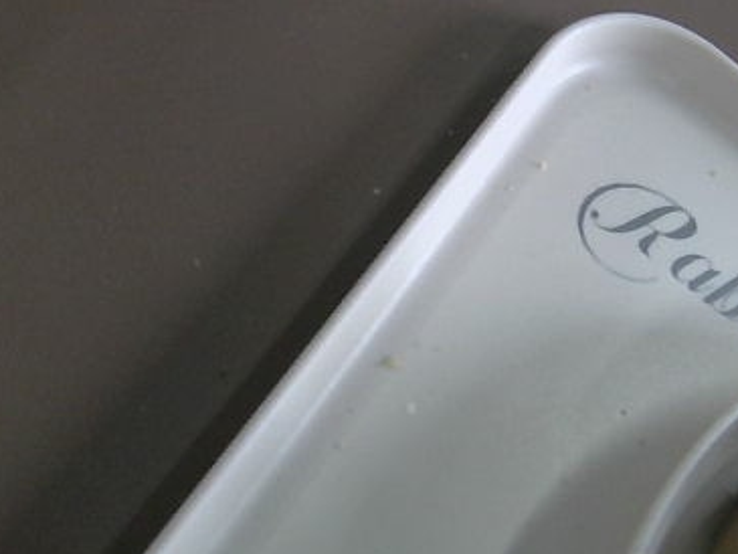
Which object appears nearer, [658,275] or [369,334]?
[369,334]

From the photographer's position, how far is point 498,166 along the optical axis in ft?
0.689

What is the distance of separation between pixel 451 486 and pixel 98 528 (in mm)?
66

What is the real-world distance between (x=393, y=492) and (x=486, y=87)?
9.9 centimetres

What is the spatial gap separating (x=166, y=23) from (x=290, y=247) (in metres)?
0.057

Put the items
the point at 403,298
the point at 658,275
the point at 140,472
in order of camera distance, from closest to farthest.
the point at 140,472
the point at 403,298
the point at 658,275

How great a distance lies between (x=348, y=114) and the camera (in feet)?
0.690

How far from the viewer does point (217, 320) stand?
0.187 m

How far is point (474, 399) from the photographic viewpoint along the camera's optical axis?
0.192 m

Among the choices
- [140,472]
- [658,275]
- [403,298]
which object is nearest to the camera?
[140,472]

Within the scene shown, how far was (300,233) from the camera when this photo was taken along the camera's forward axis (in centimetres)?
19.7

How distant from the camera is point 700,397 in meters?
0.206

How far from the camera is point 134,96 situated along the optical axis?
0.654 ft

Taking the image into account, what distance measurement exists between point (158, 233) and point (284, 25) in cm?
5.8

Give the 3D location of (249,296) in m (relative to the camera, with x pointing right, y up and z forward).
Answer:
(-0.024, -0.004, 0.190)

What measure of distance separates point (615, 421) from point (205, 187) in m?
0.100

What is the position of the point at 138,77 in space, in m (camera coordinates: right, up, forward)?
(-0.048, 0.042, 0.201)

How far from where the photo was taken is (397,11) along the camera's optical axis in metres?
0.224

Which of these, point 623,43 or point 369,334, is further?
point 623,43

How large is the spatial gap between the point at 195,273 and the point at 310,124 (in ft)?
0.142

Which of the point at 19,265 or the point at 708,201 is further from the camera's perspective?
the point at 708,201

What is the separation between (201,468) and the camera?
176 mm

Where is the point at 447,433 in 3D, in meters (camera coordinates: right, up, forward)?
(0.016, -0.032, 0.189)
